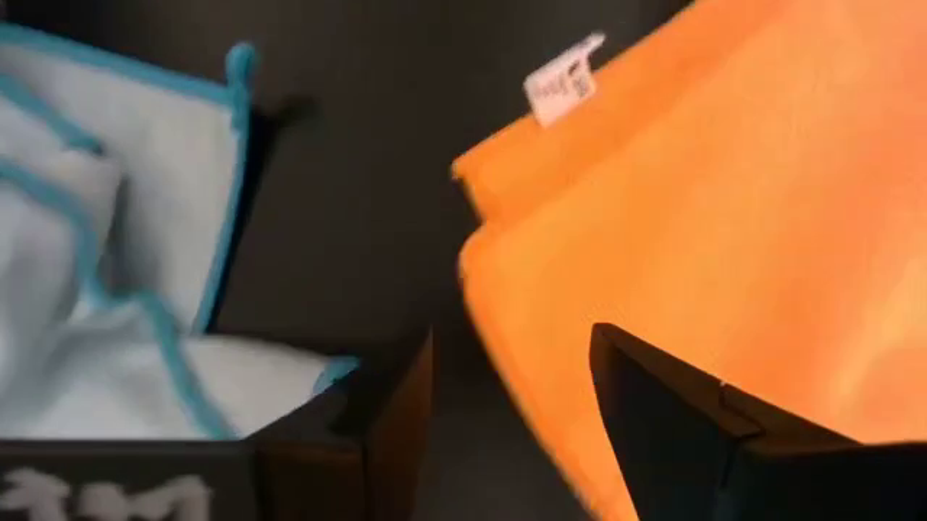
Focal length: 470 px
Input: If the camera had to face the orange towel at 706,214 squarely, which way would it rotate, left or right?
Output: right
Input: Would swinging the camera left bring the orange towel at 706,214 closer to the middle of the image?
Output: no
